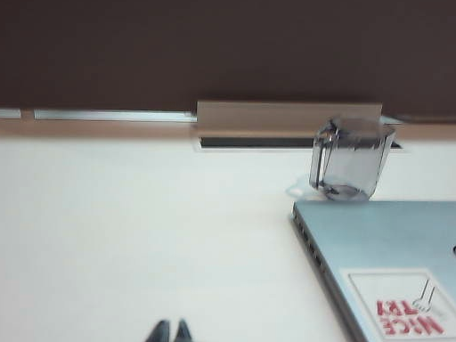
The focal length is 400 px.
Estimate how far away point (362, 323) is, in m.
0.33
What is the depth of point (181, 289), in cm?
38.4
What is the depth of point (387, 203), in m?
0.52
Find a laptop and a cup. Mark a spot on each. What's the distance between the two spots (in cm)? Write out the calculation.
Laptop: pixel (405, 272), depth: about 39.3 cm
Cup: pixel (351, 159), depth: about 51.5 cm
Gap in the image plane: about 11.3 cm
Depth gap = 51.5 - 39.3 = 12.2 cm
Distance = sqrt(gap in the image plane^2 + depth gap^2) = sqrt(11.3^2 + 12.2^2) = 16.6 cm
